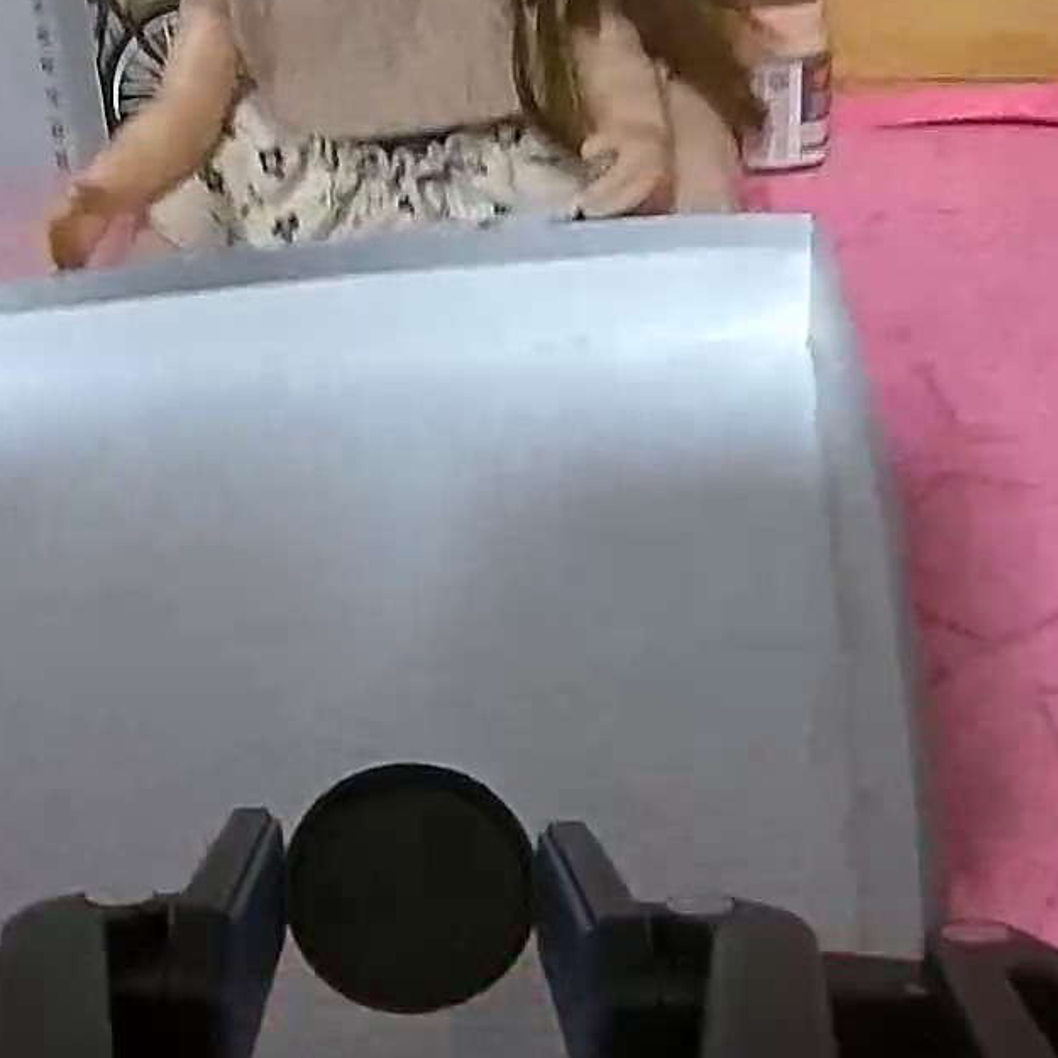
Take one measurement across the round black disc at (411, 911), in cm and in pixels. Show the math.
Physical span ≈ 2.7 cm
Edge pixels: (411, 764), (411, 1014)
Span in the image = 1014 - 764 = 250 px
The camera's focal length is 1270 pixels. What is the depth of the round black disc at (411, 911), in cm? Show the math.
Distance from the camera = focal length · physical span / span in the image = 1270 · 2.7 / 250 = 13.7 cm
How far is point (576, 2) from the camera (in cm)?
31.5
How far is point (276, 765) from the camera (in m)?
0.234
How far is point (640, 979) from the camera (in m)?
0.094
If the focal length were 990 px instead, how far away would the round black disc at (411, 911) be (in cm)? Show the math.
Distance from the camera = focal length · physical span / span in the image = 990 · 2.7 / 250 = 10.7 cm
